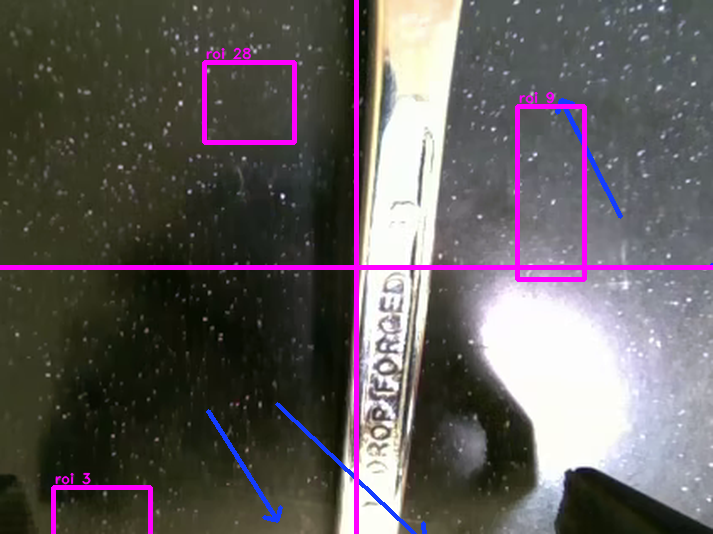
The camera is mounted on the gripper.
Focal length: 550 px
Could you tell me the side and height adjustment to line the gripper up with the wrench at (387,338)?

17 mm to the right / 27 mm up

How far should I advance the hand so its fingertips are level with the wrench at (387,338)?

14 mm

